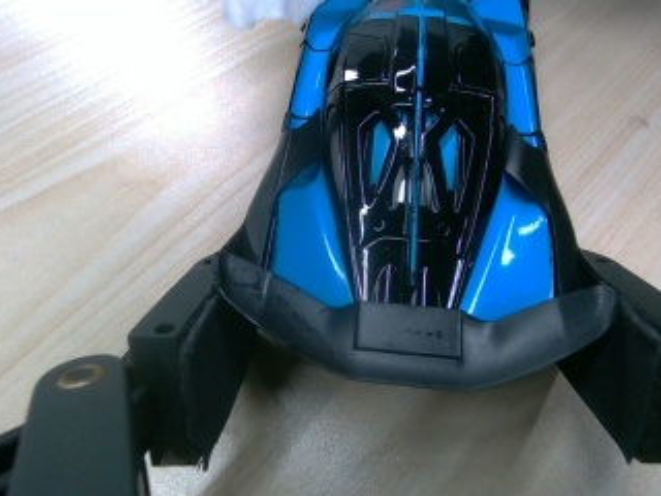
The spot at (447, 432) is how far from the camera? I need it in cm.
=> 9.4 cm
The spot at (459, 463) is how far from the camera? I need it in cm.
=> 9.1 cm
The spot at (145, 50) is how far from the camera? I need it in cm.
=> 16.2 cm
The car at (416, 156) is how far from the camera? I need it in cm.
=> 8.3 cm
The spot at (201, 296) is how far from the camera? I need it in cm.
=> 7.5 cm
The spot at (653, 408) is how far from the camera? I need it in cm.
=> 6.1 cm
Estimate depth: the spot at (521, 368). I need it in cm.
=> 6.4 cm
Depth estimate for the spot at (345, 459), please. I need it in cm.
=> 9.3 cm
